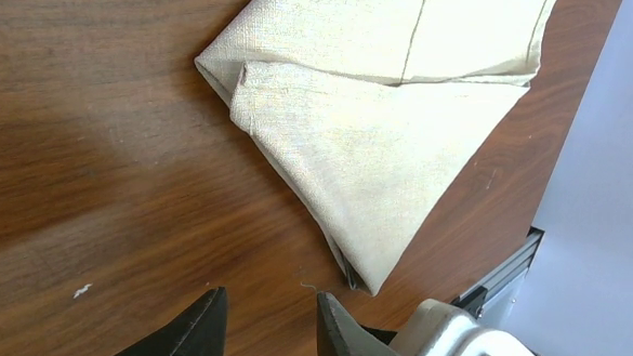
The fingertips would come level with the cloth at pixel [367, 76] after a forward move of 14.9 centimeters.
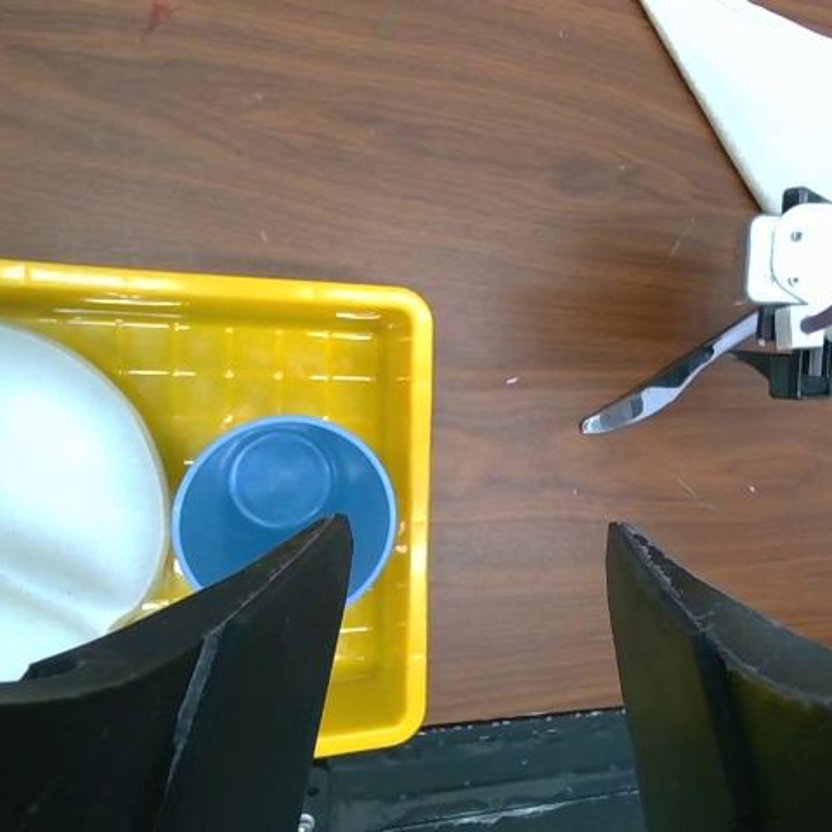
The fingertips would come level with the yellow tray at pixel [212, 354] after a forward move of 20.0 centimeters.
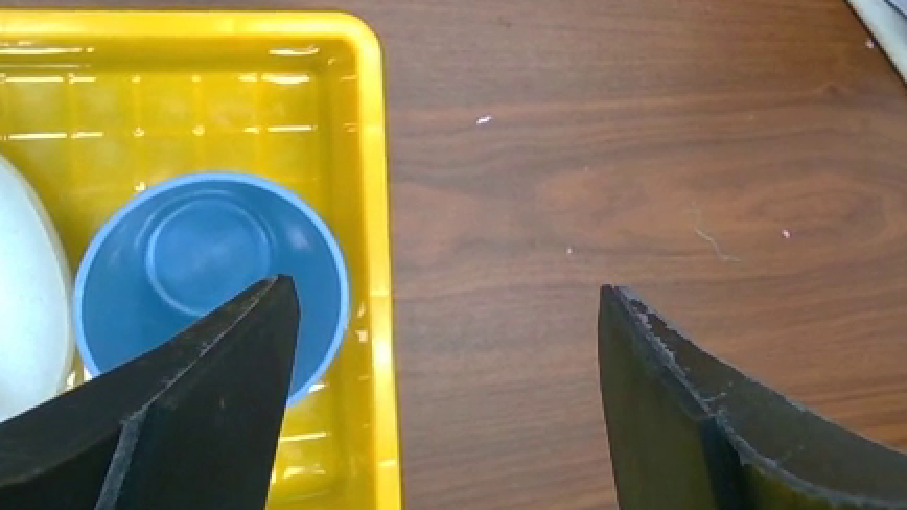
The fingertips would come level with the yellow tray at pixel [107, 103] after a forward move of 18.9 centimeters.
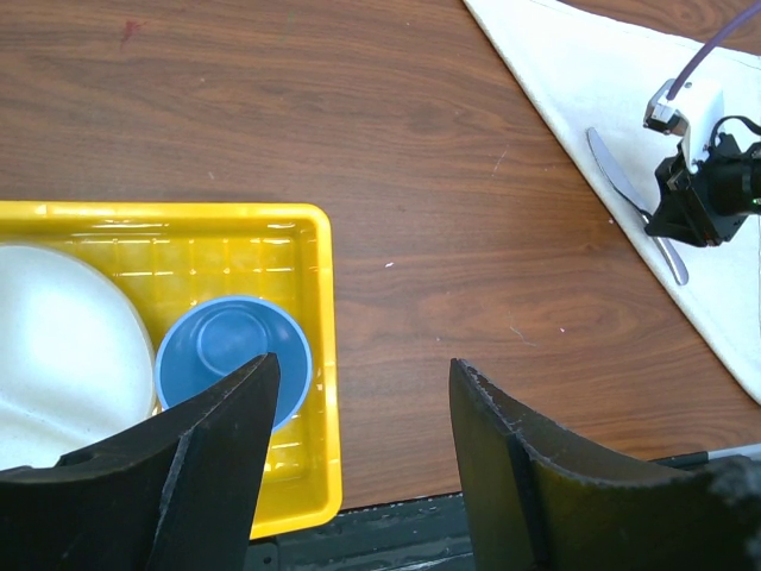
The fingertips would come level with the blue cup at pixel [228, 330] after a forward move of 13.1 centimeters.
